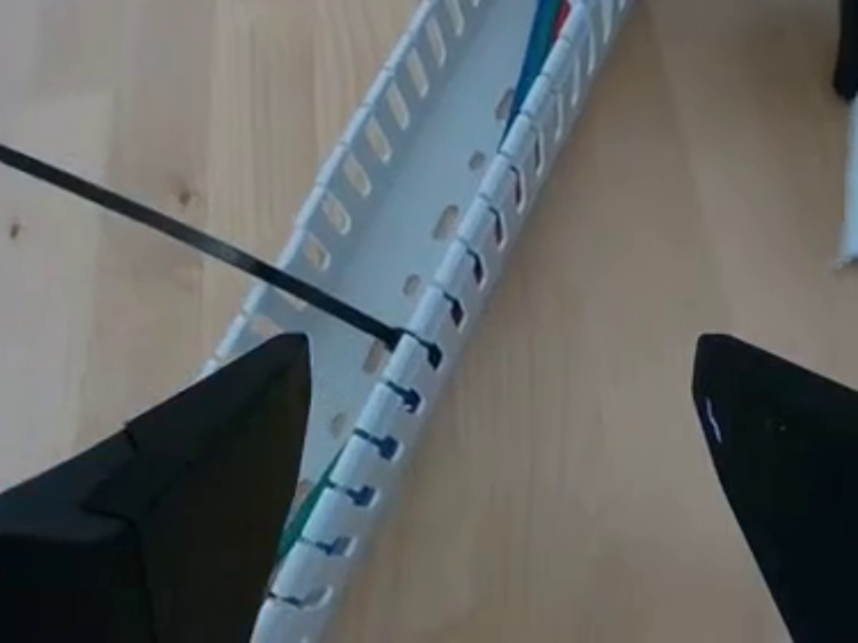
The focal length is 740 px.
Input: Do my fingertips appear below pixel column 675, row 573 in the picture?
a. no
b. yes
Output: a
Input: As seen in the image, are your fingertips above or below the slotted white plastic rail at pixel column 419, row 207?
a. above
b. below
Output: b
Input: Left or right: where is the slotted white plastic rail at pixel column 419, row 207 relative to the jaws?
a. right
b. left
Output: b
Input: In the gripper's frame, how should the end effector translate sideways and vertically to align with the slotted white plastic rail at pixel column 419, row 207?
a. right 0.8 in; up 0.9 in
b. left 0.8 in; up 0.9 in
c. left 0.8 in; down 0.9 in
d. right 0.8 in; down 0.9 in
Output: c
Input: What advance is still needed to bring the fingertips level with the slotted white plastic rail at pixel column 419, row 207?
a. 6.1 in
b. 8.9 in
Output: a
